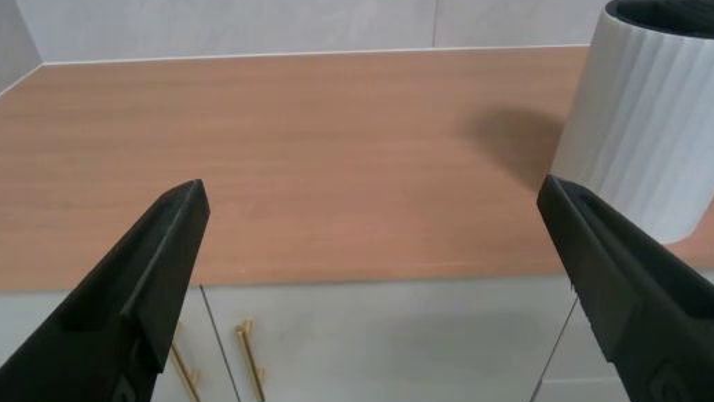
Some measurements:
closest between pixel (447, 388) and pixel (689, 150):
pixel (689, 150)
line length pixel (208, 150) to pixel (449, 28):
51.7 centimeters
pixel (208, 150) distance from viewpoint:
54.5 centimeters
pixel (513, 343) → pixel (447, 388) length:
11.5 centimeters
